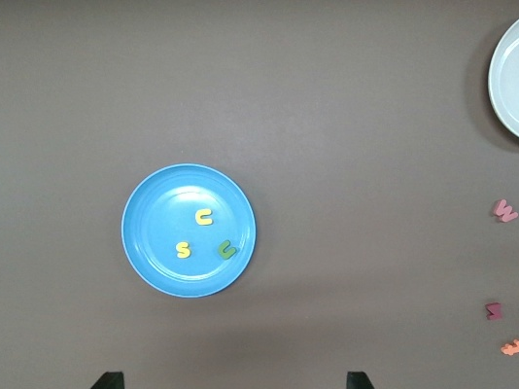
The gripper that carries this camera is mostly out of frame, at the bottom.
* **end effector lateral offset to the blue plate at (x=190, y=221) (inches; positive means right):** -3.8
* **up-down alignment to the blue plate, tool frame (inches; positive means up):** +2.0
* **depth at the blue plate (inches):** 22.5
